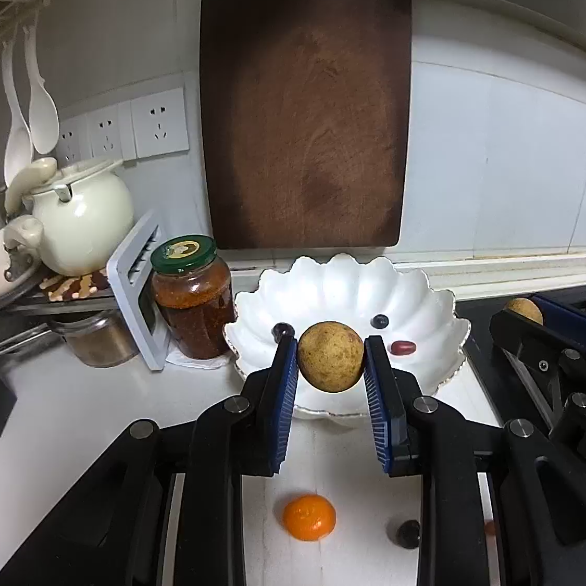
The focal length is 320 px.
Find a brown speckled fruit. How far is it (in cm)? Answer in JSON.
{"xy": [329, 356], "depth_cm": 10.7}
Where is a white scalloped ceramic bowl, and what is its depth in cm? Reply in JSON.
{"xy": [344, 290], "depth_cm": 47.8}
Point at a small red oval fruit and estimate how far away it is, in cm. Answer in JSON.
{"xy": [399, 347], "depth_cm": 38.2}
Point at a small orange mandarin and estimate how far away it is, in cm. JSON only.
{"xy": [309, 516], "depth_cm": 19.4}
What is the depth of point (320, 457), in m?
0.276
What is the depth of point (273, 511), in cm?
22.1
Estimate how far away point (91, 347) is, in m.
0.326
